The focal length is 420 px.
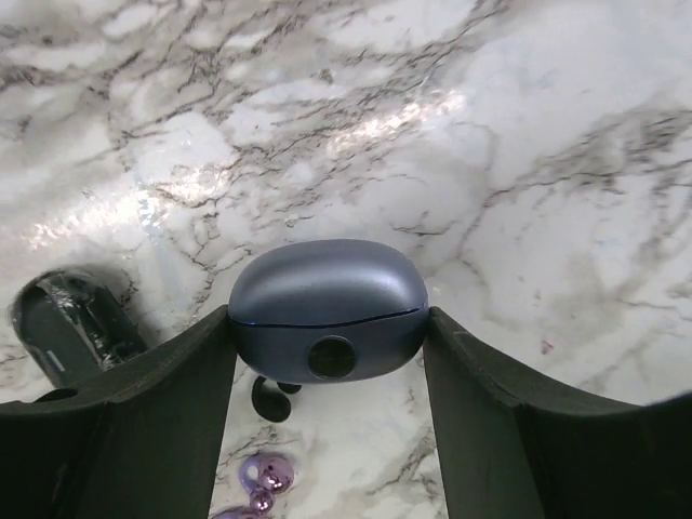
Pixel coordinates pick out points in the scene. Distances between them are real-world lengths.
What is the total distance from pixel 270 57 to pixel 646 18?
192mm

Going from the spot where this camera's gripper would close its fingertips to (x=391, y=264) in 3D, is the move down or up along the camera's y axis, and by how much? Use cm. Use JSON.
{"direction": "up", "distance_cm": 1.9}

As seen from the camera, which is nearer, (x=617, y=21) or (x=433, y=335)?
(x=433, y=335)

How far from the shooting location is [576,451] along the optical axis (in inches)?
2.00

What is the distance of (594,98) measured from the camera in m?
0.217

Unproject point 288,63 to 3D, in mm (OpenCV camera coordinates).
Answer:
(-28, -92, 192)

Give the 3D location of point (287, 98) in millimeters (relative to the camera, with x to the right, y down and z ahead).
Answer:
(-29, -76, 195)

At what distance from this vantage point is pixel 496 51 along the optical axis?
0.677ft

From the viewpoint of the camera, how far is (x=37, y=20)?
0.175 metres

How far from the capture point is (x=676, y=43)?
220 millimetres

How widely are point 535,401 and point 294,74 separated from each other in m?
0.175

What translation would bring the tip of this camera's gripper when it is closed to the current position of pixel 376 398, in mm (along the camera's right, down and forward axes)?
(21, 52, 74)

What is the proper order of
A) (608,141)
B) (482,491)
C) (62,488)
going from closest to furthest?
(62,488) < (482,491) < (608,141)

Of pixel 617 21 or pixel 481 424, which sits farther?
pixel 617 21

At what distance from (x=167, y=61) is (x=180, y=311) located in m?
0.113

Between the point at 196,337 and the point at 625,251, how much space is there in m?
0.231

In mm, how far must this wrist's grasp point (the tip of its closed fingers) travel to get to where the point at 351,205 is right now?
75

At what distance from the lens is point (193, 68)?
187 millimetres

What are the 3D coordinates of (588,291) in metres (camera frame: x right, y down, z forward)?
(0.133, 0.015, 0.233)

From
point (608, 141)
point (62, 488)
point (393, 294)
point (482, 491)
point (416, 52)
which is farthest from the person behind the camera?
point (608, 141)

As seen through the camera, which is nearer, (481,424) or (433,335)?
(481,424)

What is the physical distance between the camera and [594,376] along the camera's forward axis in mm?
242

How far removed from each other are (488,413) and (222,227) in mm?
154

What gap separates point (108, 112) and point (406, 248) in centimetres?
14.9

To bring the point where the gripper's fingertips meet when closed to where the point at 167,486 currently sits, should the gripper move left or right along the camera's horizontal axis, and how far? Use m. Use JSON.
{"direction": "left", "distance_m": 0.032}

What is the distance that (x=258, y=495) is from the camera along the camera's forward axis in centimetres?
21.2

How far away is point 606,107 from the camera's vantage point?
0.219m
